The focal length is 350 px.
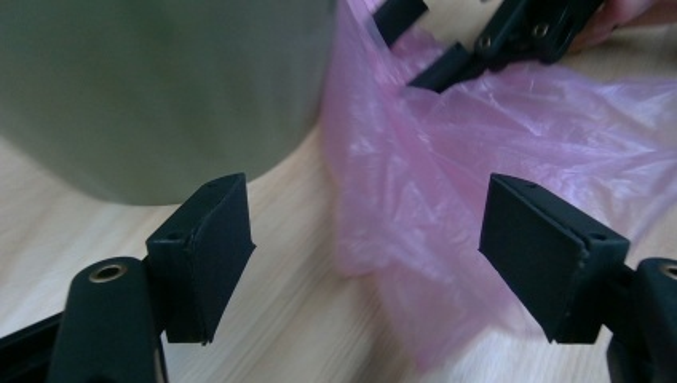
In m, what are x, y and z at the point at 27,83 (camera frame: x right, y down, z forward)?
(-0.088, -0.031, 0.098)

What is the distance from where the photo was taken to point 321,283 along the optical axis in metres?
0.140

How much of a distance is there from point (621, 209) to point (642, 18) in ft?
0.399

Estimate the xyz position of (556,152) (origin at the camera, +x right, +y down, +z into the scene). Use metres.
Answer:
(0.111, -0.020, 0.175)

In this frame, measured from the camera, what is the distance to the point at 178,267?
68mm

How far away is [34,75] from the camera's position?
9.6cm

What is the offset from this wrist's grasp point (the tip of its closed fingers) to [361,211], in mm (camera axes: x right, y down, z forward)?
(1, 1, 41)

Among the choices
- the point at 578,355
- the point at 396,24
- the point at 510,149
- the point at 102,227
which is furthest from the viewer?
the point at 396,24

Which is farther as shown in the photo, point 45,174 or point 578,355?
point 45,174

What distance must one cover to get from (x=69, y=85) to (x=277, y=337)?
0.106 meters

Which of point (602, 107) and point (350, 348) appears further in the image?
point (602, 107)

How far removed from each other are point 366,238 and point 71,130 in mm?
112

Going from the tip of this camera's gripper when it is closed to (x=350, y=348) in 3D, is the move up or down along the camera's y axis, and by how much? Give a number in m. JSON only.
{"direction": "down", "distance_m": 0.051}

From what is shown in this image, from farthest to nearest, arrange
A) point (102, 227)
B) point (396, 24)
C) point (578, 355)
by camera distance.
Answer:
point (396, 24), point (102, 227), point (578, 355)

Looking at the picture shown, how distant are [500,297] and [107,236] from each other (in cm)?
16.1

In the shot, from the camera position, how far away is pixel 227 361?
4.92 inches

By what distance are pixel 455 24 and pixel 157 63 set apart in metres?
0.204

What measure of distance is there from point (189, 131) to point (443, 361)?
0.126 meters

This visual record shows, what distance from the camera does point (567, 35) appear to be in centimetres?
15.8

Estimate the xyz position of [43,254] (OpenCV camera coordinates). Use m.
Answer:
(-0.122, 0.026, 0.143)

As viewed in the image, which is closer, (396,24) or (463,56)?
(463,56)

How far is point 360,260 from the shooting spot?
0.143 metres

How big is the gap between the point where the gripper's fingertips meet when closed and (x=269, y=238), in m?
0.055

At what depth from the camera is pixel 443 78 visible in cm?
17.1

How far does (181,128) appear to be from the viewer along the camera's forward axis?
126mm

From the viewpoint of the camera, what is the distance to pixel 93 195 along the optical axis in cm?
15.6

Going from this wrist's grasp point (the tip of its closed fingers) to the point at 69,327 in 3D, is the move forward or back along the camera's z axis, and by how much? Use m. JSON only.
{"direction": "back", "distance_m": 0.062}
